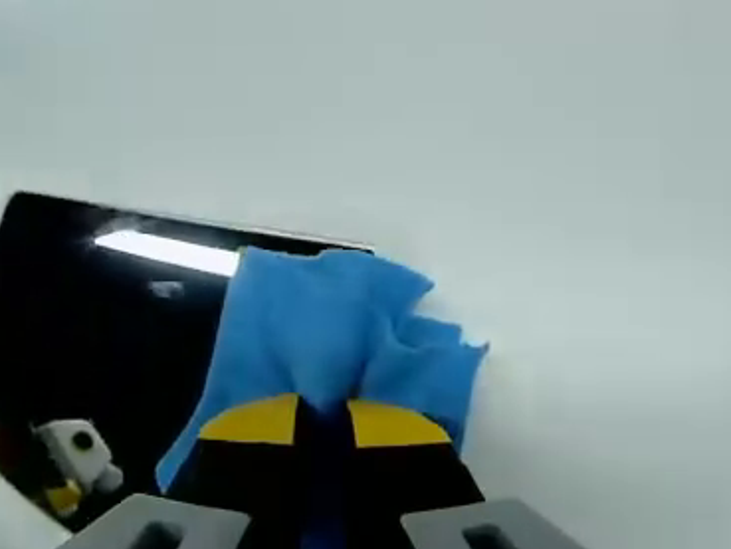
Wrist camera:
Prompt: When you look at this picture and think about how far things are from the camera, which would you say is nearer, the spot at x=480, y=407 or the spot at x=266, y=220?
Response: spot at x=480, y=407

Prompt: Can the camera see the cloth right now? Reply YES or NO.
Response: YES

